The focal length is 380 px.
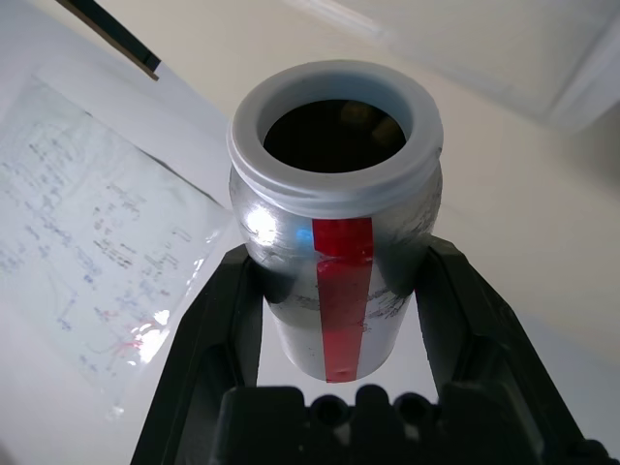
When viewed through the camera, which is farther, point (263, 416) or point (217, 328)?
point (217, 328)

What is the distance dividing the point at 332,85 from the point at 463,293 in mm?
59

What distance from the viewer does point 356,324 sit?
0.342ft

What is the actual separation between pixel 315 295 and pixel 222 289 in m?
0.023

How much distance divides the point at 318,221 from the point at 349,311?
0.032 m

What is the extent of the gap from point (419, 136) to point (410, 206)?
1.5 centimetres

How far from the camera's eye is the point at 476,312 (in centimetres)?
8.5

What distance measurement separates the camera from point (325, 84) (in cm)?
9.4

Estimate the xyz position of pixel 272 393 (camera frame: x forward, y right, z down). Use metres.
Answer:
(0.063, -0.006, 0.026)

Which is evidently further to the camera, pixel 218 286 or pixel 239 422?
pixel 218 286

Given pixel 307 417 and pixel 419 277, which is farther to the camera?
pixel 419 277

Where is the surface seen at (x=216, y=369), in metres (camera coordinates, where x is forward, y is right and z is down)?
(0.082, -0.020, 0.029)

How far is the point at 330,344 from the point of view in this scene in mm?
114

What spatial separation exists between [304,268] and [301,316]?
0.023 meters

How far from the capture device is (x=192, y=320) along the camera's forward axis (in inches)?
3.41

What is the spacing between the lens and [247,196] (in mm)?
84

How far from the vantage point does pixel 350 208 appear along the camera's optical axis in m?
0.075

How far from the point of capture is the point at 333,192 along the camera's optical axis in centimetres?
7.2

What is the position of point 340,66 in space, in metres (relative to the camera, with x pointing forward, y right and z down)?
(0.092, 0.007, -0.041)

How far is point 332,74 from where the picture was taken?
0.303 feet
